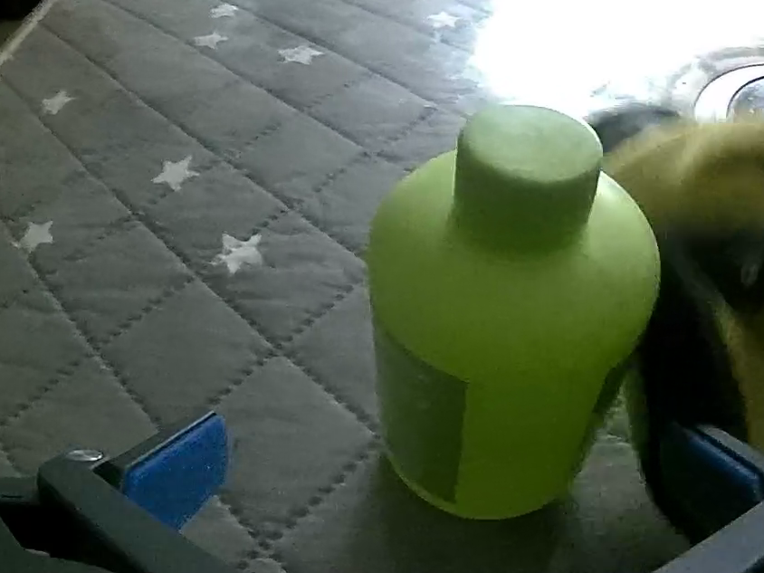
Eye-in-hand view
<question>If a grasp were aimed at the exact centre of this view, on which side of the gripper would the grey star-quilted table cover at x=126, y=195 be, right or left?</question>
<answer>left</answer>
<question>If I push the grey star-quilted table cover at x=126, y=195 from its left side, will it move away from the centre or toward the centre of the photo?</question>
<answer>toward the centre</answer>
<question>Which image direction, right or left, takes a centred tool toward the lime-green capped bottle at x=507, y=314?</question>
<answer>right</answer>
